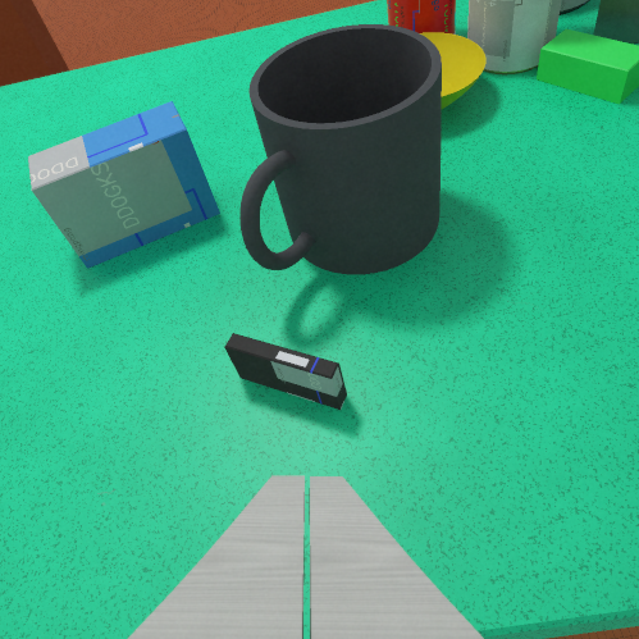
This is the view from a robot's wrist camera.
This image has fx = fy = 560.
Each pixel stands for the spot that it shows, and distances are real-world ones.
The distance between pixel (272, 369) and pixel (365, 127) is 4.9 inches.
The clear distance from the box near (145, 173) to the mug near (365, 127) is 2.1 inches.
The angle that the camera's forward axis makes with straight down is 38°.
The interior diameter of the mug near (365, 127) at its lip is 3.5 inches.
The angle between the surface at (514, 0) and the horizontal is 90°.
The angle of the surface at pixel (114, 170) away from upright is 0°.
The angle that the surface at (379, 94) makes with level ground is 90°.
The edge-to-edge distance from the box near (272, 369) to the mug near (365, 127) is 1.6 inches.
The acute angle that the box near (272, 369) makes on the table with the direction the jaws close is 24°.
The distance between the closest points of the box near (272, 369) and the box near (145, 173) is 5.1 inches.
